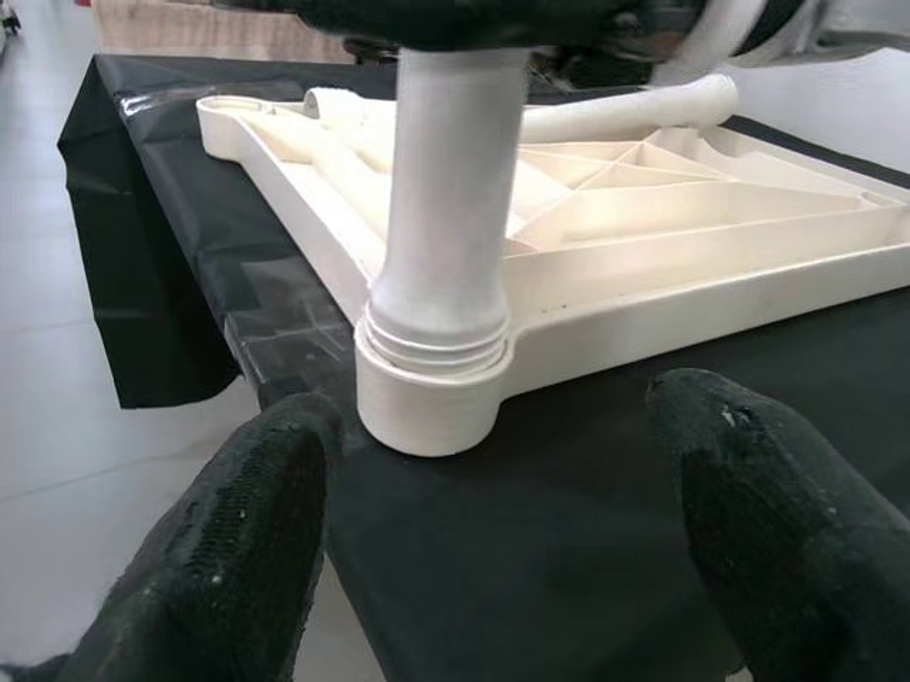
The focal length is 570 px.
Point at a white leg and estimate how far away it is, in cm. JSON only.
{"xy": [434, 326], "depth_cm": 17.5}
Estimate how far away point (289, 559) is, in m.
0.074
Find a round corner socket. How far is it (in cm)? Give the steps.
Position in the image: (421, 415)
Edge pixels: (357, 382), (499, 403)
Size in the image = sqrt((499 - 357)^2 + (403 - 382)^2) = 144 px
Real size ≈ 5.0 cm
Distance = focal length * real size / size in the image = 570 * 5.0 / 144 = 19.8 cm
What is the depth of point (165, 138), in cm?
40.0
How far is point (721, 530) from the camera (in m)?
0.075
